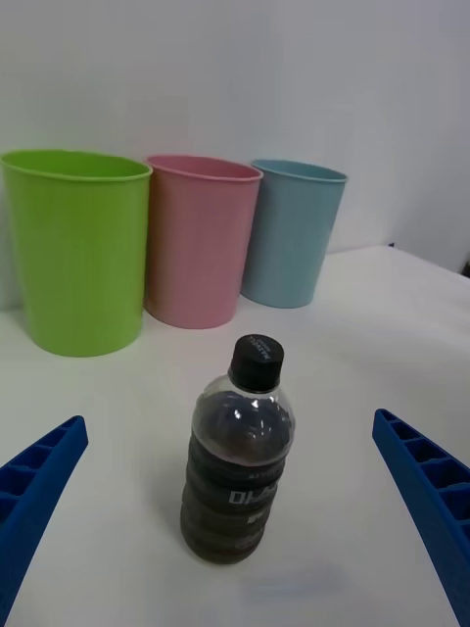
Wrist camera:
Prompt: How long would a straight line from the small PET bottle seen at (238, 458) to the spot at pixel (315, 333) be (millimetres)? Roughly is fine.
Response: ~418 mm

Prompt: What's the depth of the light blue bin in this frame (millimetres)? Roughly is fine.
Response: ~609 mm

Prompt: Locate a pink bin and estimate the distance from the camera (millimetres).
Response: (200, 241), 510 mm

Prompt: If you measured straight from the lime green bin seen at (76, 249) to the spot at pixel (41, 381) with a ruler, what would you get (millimetres)? Roughly is fine.
Response: ~159 mm

Prompt: please estimate depth for the spot at pixel (378, 241)
(Unit: millimetres) Roughly is fine.
Response: ~1068 mm

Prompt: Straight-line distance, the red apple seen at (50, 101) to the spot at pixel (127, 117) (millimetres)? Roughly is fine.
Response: not found

